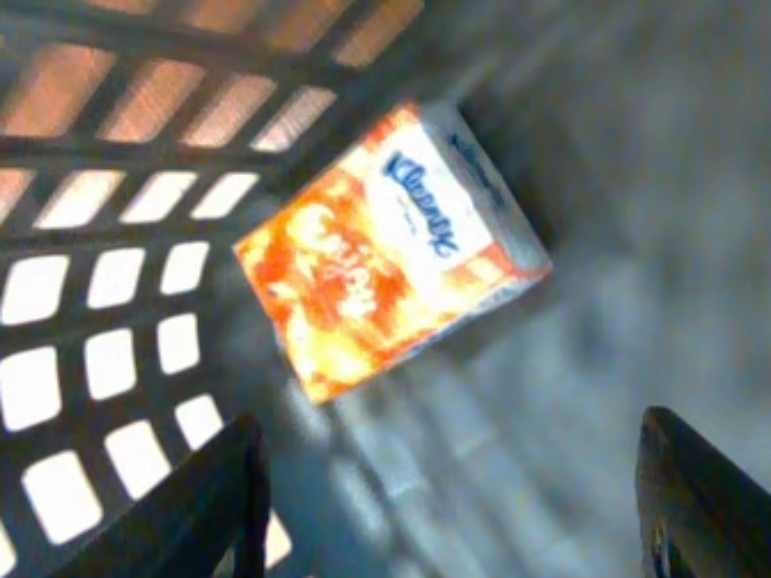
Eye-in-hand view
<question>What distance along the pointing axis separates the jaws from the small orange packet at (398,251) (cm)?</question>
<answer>That'd be 9.1 centimeters.</answer>
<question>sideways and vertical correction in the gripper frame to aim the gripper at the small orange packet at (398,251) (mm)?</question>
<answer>Shift 15 millimeters to the left and 25 millimeters down.</answer>
